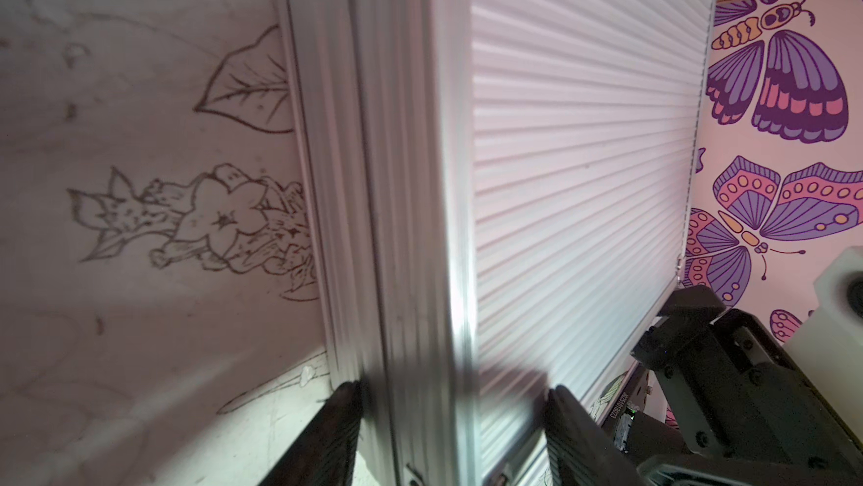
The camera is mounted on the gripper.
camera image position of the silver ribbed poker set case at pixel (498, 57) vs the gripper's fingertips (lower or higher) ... Higher.
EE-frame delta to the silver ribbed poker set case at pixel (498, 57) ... 0 in right, 3 in up, 0 in back.
